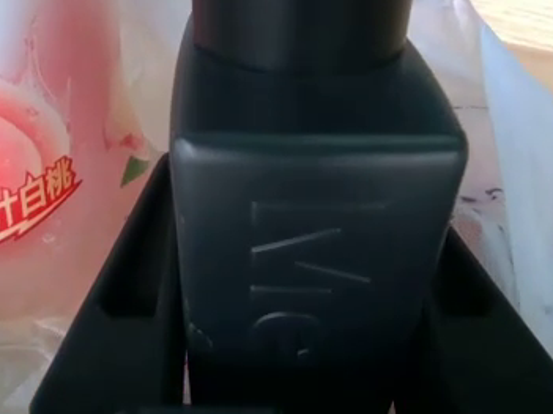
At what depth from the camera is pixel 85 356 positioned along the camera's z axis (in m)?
0.071

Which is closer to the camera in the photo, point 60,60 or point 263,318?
point 263,318

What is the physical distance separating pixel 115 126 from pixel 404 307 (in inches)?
3.87

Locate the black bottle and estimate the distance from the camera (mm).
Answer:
(314, 183), 62 mm

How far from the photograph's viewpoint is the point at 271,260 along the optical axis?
0.225ft

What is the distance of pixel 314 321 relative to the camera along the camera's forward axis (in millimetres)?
76

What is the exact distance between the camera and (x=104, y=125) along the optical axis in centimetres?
13.6

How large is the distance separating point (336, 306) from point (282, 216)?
1.8 cm

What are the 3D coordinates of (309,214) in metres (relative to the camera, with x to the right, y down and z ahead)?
(0.004, 0.001, 0.065)

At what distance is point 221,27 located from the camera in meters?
0.066

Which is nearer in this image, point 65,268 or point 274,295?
point 274,295

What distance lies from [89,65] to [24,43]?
18mm

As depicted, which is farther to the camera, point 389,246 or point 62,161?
point 62,161

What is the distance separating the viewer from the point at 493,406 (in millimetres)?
70

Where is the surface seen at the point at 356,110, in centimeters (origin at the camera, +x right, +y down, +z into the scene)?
(1.0, -1.2, 6.3)

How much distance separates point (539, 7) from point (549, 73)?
0.222 ft

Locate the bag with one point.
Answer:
[512,104]

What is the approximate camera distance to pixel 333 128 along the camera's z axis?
2.41 inches

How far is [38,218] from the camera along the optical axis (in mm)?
132
